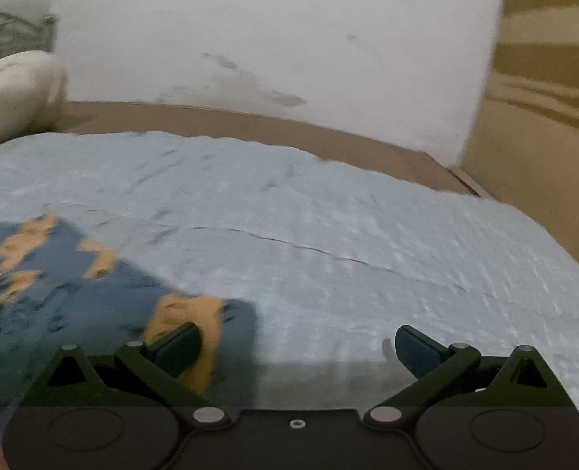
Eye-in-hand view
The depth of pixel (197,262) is 8.5 inches.
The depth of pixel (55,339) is 4.8 inches.
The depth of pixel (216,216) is 10.9 inches.
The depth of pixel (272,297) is 7.7 inches.
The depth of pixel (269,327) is 6.7 inches.
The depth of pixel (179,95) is 48.4 inches.
